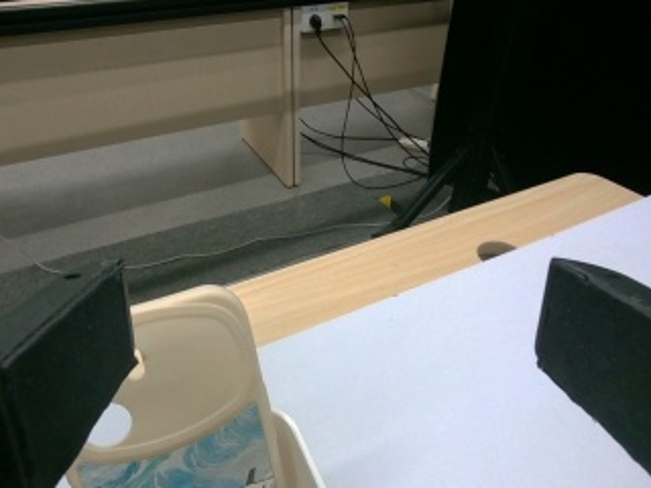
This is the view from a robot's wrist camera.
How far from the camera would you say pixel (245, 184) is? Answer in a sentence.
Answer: The camera is 1846 millimeters from pixel (245, 184).
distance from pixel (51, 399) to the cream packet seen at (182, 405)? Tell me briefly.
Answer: About 116 millimeters apart.
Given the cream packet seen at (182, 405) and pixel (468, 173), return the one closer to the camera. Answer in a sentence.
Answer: The cream packet seen at (182, 405) sits closer.
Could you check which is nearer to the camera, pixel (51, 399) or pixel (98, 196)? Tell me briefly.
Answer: Pixel (51, 399), by the look of it.
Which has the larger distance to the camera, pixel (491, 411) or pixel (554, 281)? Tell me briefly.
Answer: pixel (491, 411)
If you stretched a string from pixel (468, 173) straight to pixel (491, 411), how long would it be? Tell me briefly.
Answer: Straight line: 1292 millimeters.
